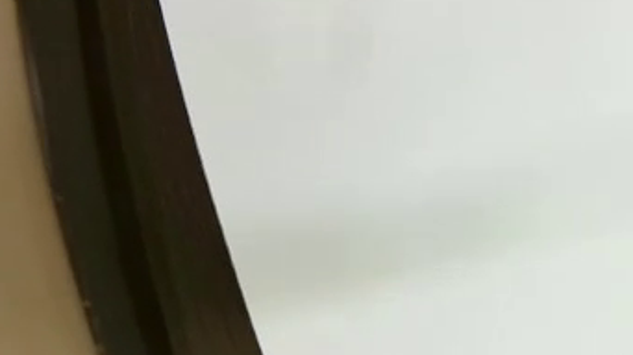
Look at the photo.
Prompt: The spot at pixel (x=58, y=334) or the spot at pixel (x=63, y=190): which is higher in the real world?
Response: The spot at pixel (x=63, y=190)

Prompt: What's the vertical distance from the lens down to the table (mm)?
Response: Around 218 mm

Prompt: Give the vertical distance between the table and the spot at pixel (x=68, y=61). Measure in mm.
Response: Around 17 mm

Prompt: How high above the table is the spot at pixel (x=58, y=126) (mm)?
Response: Around 24 mm

